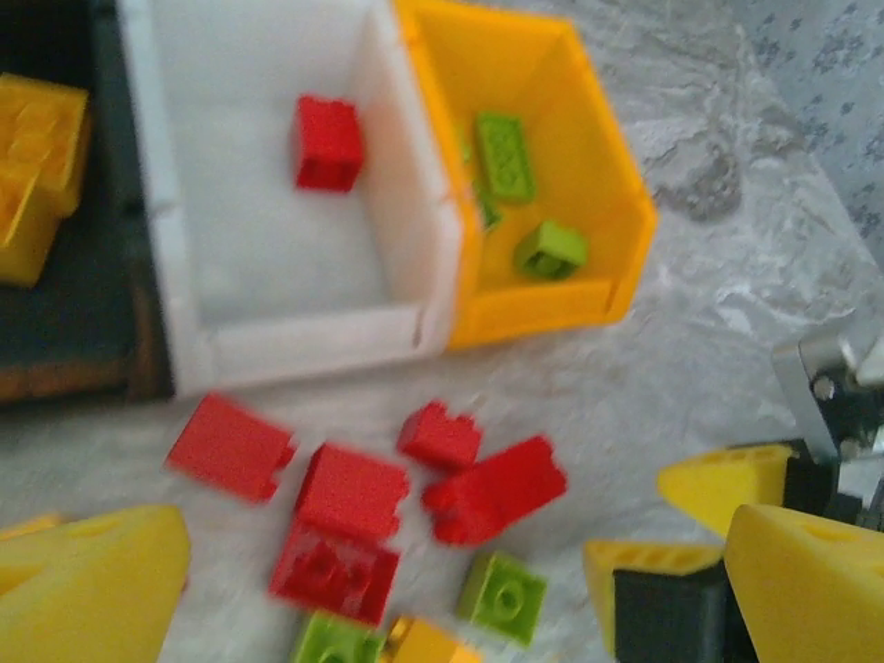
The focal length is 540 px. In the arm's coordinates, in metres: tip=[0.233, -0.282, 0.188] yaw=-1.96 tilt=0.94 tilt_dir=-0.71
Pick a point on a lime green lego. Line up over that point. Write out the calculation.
Lime green lego: pixel (502, 597)
Going straight down, the gripper lands at: (308, 559)
Offset right in the picture ≈ 0.092 m
Offset up in the picture ≈ -0.015 m
Picture right, in the arm's axes = (cos(yaw), sin(yaw)) = (cos(-1.96), sin(-1.96)) = (-0.379, -0.925)
Picture up, in the arm's axes = (-sin(yaw), cos(yaw)) = (0.925, -0.379)
Move = offset right × picture right + offset up × picture up = 0.092 × (-0.379, -0.925) + (-0.015) × (0.925, -0.379) = (-0.049, -0.079) m
Target = tip + move = (0.233, -0.282) + (-0.049, -0.079) = (0.184, -0.361) m
Distance to move = √((-0.049)² + (-0.079)²) = 0.093 m
Lined up to begin with (within 0.02 m)? 0.093 ≥ 0.02, so no
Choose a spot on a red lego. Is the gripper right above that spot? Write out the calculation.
Red lego: pixel (228, 449)
Going straight down, the gripper lands at: (308, 559)
Offset right in the picture ≈ -0.038 m
Offset up in the picture ≈ 0.040 m
Picture right, in the arm's axes = (cos(yaw), sin(yaw)) = (cos(-1.96), sin(-1.96)) = (-0.379, -0.925)
Picture up, in the arm's axes = (-sin(yaw), cos(yaw)) = (0.925, -0.379)
Move = offset right × picture right + offset up × picture up = -0.038 × (-0.379, -0.925) + 0.040 × (0.925, -0.379) = (0.051, 0.020) m
Target = tip + move = (0.233, -0.282) + (0.051, 0.020) = (0.284, -0.262) m
Distance to move = √(0.051² + 0.020²) = 0.055 m
Lined up (within 0.02 m)? 0.055 ≥ 0.02, so no
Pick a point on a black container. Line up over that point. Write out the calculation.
Black container: pixel (84, 332)
Going straight down, the gripper lands at: (308, 559)
Offset right in the picture ≈ -0.104 m
Offset up in the picture ≈ 0.091 m
Picture right, in the arm's axes = (cos(yaw), sin(yaw)) = (cos(-1.96), sin(-1.96)) = (-0.379, -0.925)
Picture up, in the arm's axes = (-sin(yaw), cos(yaw)) = (0.925, -0.379)
Move = offset right × picture right + offset up × picture up = -0.104 × (-0.379, -0.925) + 0.091 × (0.925, -0.379) = (0.124, 0.062) m
Target = tip + move = (0.233, -0.282) + (0.124, 0.062) = (0.357, -0.220) m
Distance to move = √(0.124² + 0.062²) = 0.139 m
Lined up to begin with (within 0.02 m)? 0.139 ≥ 0.02, so no
